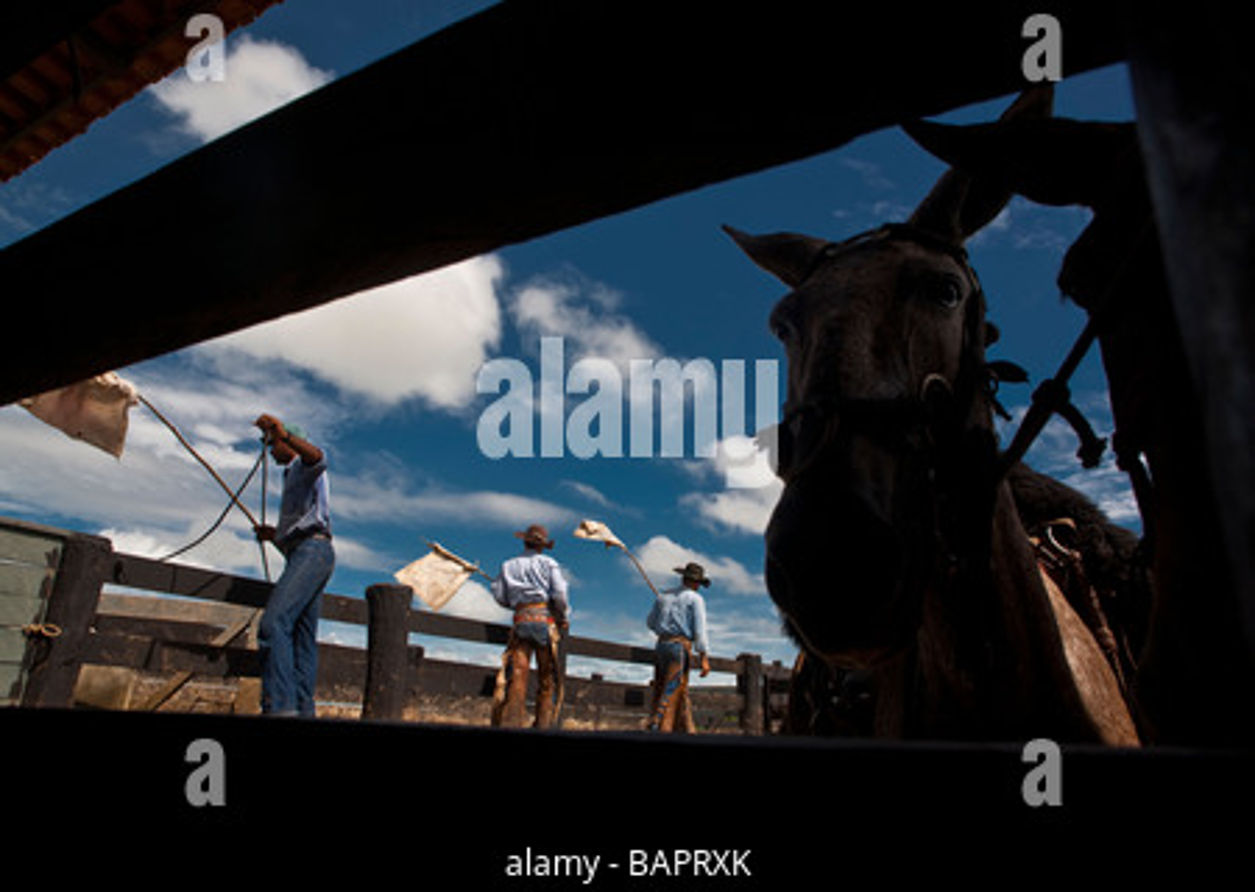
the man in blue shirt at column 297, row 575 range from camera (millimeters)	3979
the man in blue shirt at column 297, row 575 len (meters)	1.425
